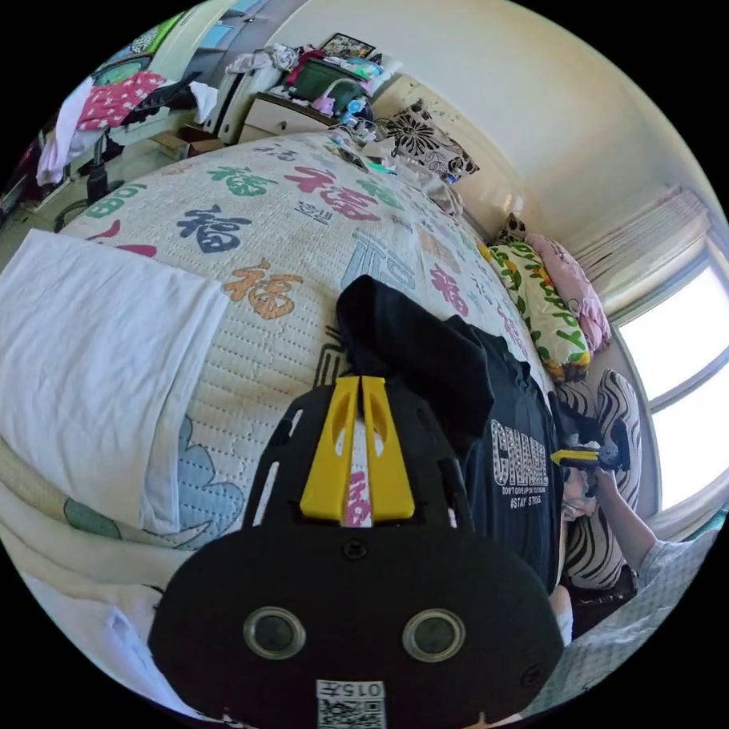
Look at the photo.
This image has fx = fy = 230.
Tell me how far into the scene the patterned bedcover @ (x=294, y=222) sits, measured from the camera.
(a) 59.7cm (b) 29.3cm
b
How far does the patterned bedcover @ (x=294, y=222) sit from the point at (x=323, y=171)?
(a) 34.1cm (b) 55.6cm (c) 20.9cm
a
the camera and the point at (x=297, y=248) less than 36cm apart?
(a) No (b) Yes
b
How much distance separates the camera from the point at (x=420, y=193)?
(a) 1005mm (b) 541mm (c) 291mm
a
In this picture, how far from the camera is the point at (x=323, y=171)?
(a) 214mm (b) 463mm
b
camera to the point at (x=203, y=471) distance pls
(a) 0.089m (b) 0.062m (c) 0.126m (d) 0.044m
c
